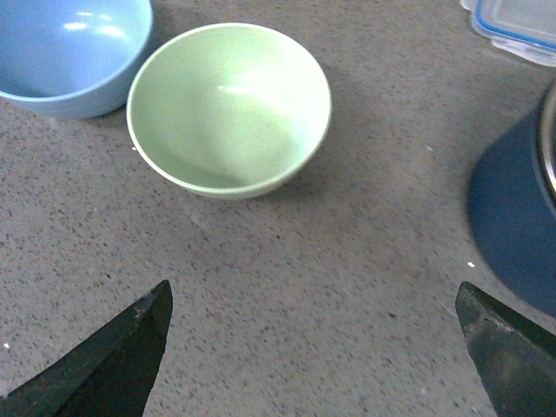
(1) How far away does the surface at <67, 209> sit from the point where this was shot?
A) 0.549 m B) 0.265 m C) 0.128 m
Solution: B) 0.265 m
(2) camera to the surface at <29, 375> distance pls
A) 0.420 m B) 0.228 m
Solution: B) 0.228 m
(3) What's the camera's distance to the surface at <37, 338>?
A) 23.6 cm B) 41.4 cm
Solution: A) 23.6 cm
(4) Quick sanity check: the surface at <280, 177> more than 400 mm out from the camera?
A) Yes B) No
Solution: B) No
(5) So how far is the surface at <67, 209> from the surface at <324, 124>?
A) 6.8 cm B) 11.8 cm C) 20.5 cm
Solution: C) 20.5 cm
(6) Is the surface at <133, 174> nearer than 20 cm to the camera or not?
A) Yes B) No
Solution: B) No
